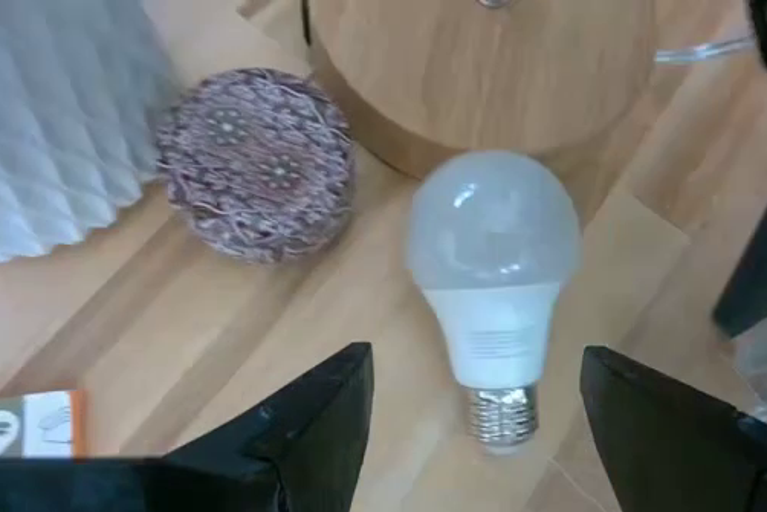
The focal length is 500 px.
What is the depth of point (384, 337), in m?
0.182
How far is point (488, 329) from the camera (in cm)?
16.1
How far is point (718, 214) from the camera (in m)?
0.214
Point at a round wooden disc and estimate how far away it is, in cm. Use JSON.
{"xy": [482, 69], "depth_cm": 19.3}
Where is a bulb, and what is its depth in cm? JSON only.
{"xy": [492, 283], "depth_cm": 15.8}
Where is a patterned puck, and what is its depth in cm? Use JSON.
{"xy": [255, 162], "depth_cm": 15.3}
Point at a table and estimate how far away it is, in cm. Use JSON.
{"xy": [153, 352], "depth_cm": 17.1}
